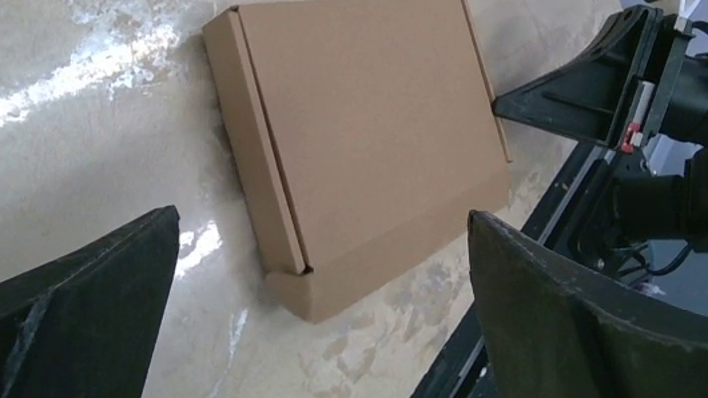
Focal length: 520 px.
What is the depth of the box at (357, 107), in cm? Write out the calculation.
Real size ~ 15.9 cm
Endpoints: (329, 0), (402, 272)
Apparent size = sqrt((402 - 329)**2 + (272 - 0)**2) = 282 px
Depth = focal length * real size / apparent size = 520 * 15.9 / 282 = 29.3 cm
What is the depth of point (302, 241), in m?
0.251
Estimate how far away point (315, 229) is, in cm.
25.7
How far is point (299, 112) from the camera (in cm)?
26.3
